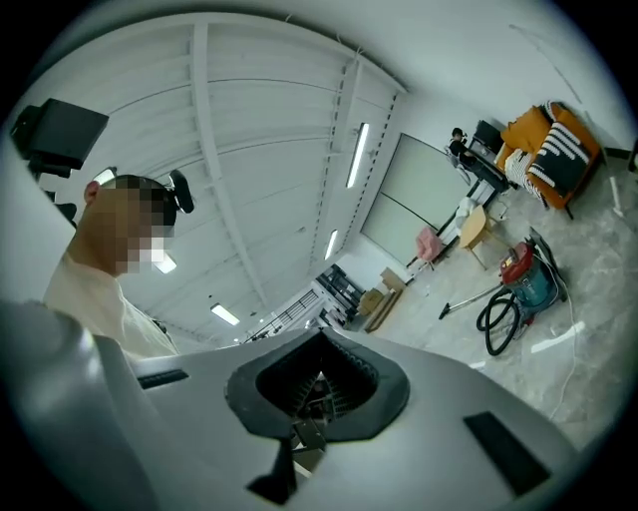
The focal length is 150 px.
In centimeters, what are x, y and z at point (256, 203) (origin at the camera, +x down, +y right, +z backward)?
(-76.1, -90.6, -200.5)

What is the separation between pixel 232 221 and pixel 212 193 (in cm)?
40.8

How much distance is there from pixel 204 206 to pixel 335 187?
2.315 m

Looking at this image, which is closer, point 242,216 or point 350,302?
point 242,216

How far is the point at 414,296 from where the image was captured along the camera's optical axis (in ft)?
11.080

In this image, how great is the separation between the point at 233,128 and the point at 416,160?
3.968 meters

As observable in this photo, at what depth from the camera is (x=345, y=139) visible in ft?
6.818

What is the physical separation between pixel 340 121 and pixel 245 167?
63.95 inches

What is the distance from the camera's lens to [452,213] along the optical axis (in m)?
3.028

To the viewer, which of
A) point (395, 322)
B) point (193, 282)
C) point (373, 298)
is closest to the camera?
point (193, 282)

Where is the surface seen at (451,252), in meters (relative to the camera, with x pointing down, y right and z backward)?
(-0.098, 3.240, -3.016)

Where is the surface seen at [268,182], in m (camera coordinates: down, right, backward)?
(-1.033, -0.714, -1.920)

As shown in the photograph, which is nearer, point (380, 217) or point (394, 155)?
point (394, 155)

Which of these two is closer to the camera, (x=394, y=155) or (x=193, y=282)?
(x=193, y=282)

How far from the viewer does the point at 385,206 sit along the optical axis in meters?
4.376

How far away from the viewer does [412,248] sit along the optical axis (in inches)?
171.80

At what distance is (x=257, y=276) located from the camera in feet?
10.398

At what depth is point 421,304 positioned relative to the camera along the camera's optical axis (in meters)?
2.631

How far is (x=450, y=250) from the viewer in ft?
10.445

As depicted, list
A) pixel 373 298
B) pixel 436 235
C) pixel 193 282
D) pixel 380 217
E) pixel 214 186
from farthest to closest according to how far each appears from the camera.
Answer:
pixel 373 298
pixel 380 217
pixel 436 235
pixel 193 282
pixel 214 186

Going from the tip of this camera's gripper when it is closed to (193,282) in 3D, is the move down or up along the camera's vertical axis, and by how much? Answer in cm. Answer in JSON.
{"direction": "down", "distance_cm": 37.4}

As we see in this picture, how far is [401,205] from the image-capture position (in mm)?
3984

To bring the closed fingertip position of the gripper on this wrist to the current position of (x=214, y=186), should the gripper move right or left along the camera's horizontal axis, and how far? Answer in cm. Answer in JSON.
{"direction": "left", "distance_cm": 105.0}

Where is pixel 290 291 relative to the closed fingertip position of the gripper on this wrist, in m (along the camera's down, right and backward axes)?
(1.085, -0.914, -4.526)

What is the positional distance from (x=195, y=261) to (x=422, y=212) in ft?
16.877

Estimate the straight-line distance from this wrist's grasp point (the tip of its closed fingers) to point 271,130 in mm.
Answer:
2100

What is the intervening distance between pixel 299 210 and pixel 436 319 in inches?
115.58
